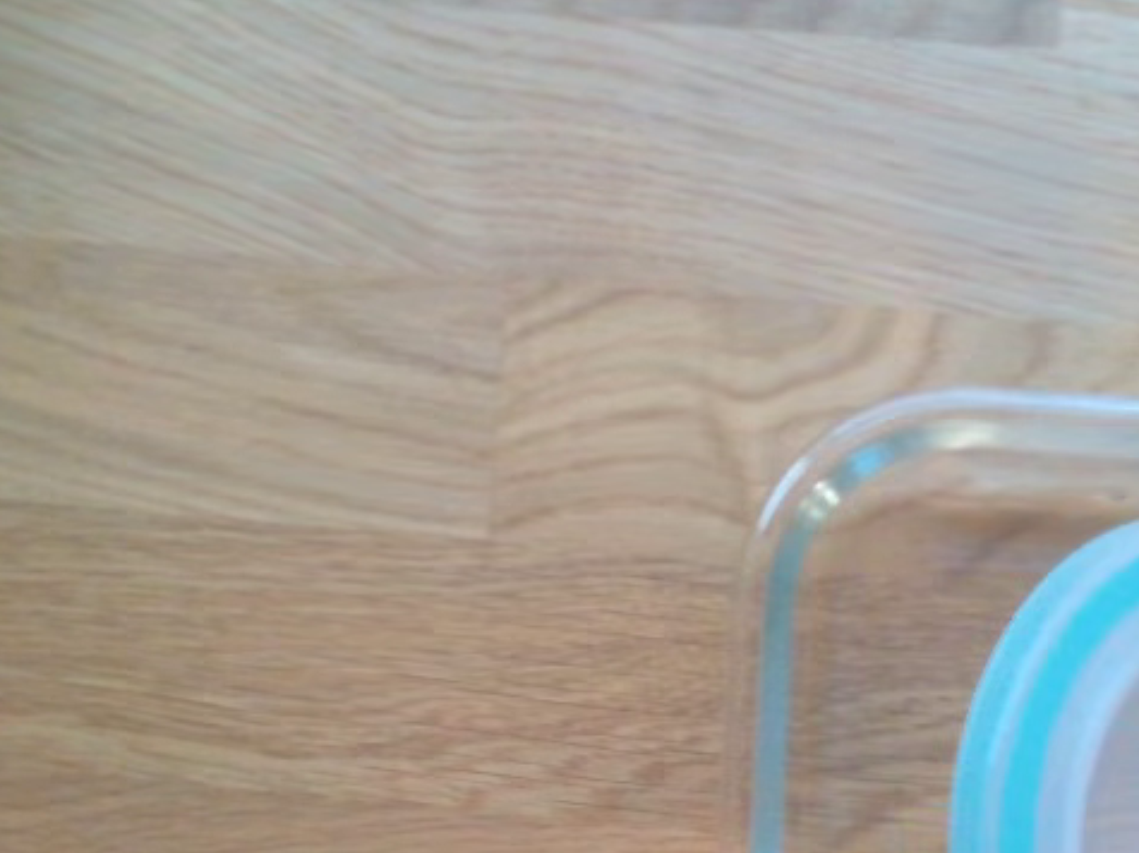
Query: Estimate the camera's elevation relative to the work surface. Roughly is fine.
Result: 0.27 metres
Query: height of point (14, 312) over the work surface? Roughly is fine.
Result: 0.00 metres
